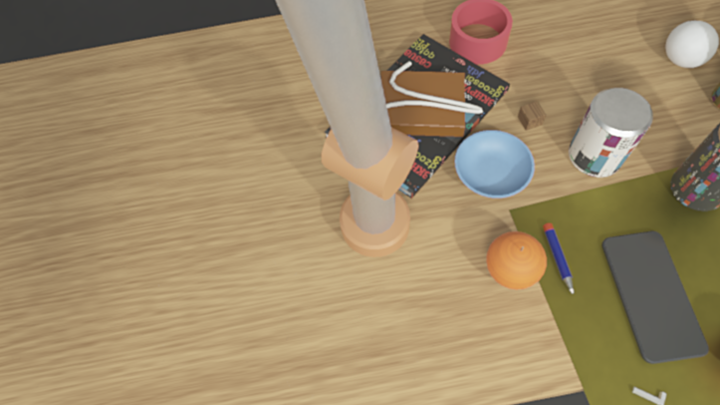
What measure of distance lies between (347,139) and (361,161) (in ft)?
0.160

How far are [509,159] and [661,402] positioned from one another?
0.350 m

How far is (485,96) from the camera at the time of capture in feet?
2.739

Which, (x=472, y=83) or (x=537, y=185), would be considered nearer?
(x=537, y=185)

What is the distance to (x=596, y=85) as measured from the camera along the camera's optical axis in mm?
851

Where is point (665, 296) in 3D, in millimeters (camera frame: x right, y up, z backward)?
(374, -115, -695)

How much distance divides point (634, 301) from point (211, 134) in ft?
2.048

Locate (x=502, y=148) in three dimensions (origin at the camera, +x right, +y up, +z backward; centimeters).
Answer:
(20.2, 7.7, -80.0)

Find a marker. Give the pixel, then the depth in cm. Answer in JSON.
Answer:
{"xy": [558, 254], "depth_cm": 72.3}

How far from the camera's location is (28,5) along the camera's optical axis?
228.2cm

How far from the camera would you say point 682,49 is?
2.670 ft

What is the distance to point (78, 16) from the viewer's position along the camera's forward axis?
2.238m

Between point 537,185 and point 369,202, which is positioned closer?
point 369,202

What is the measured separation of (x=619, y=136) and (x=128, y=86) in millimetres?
729

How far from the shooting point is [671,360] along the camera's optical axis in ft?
2.177

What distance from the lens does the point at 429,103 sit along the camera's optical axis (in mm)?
797

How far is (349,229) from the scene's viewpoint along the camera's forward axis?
0.729 meters

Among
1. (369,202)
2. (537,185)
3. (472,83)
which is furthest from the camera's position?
(472,83)

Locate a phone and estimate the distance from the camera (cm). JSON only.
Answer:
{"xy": [653, 298], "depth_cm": 69.5}
